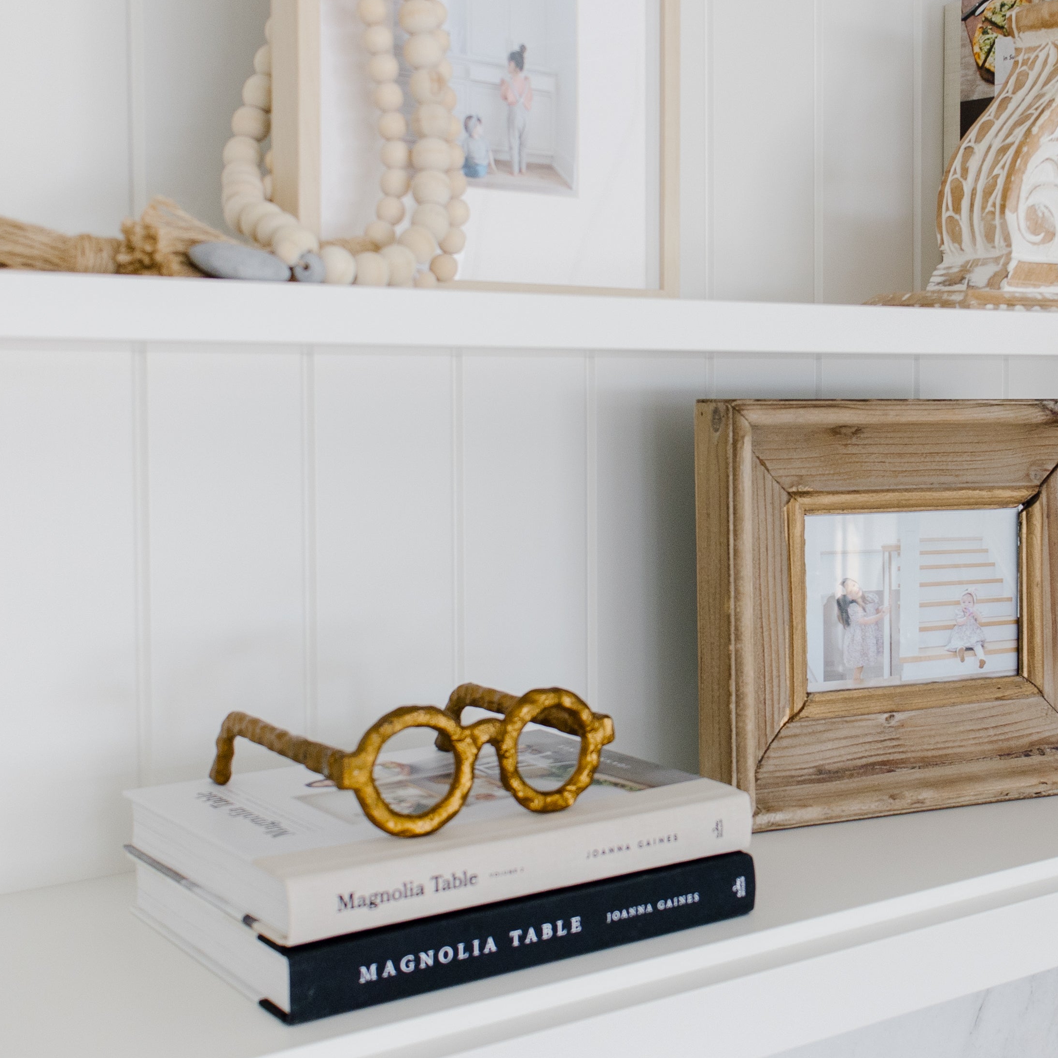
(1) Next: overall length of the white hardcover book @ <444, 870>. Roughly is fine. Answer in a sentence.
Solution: It's about 282 mm long.
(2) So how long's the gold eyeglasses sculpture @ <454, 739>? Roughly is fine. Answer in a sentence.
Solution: It's 190 mm long.
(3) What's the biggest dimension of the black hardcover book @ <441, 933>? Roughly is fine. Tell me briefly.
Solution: 271 mm.
